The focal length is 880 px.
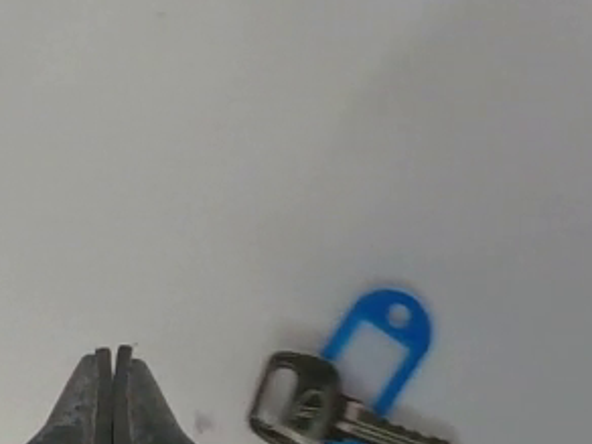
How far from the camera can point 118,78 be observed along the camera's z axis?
9.32 inches

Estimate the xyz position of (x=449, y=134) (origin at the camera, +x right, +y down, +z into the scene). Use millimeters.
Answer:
(38, -22, 243)

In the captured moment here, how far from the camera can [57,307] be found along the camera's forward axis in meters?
0.23

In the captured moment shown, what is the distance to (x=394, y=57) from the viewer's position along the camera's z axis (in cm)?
24.4

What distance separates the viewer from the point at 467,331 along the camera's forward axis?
0.774 feet

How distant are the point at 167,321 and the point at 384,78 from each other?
8.6 cm

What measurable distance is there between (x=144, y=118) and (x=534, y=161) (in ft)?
0.34

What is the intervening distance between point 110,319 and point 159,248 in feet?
0.07

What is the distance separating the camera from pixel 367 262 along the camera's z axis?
236 mm

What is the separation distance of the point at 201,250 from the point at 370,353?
0.05 metres

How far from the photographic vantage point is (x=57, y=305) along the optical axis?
227mm

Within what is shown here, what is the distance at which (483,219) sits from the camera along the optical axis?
0.24 meters

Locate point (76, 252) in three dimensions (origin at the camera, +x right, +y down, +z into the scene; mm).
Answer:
(-59, 8, 229)

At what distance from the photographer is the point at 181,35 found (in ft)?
0.79

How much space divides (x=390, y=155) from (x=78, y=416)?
14.7 centimetres

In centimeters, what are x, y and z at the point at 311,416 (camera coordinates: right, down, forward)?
(0.3, 5.0, 22.4)

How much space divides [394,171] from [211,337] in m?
0.07

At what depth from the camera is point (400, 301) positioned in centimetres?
23.5
